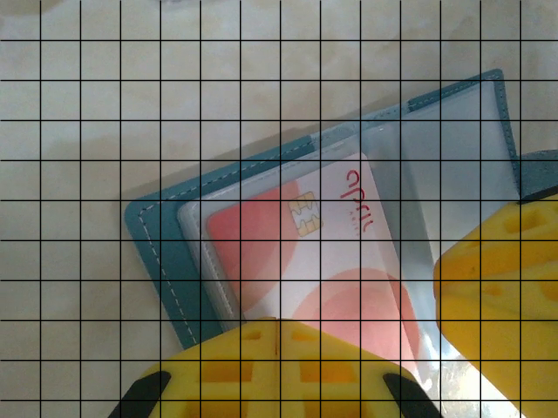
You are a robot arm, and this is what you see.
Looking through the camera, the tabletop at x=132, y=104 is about 0.087 meters away.
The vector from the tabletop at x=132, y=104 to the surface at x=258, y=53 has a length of 0.041 meters.
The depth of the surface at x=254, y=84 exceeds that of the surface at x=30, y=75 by 0.025 meters.
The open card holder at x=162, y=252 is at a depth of 0.088 meters.
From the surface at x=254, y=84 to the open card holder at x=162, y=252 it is 0.056 meters.
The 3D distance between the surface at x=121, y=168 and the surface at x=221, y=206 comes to 0.027 meters.
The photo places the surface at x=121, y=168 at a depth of 0.086 meters.
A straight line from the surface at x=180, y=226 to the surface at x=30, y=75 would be 0.049 meters long.
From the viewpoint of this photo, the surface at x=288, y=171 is 0.100 meters away.
